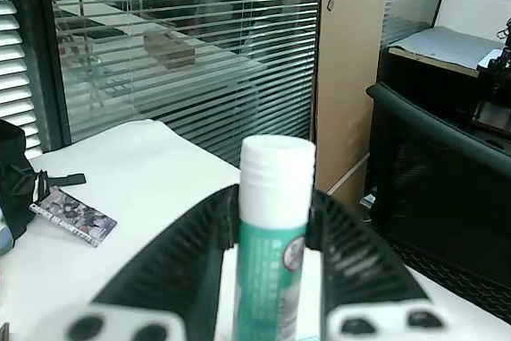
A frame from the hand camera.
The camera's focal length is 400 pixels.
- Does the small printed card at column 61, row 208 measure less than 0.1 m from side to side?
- Yep
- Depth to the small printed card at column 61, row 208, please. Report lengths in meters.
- Around 0.551 m
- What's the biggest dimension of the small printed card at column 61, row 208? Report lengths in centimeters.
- Around 9.6 cm
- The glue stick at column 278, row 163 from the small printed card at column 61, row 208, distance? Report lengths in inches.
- Around 21.1 in
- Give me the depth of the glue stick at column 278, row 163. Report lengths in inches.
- Around 4.7 in
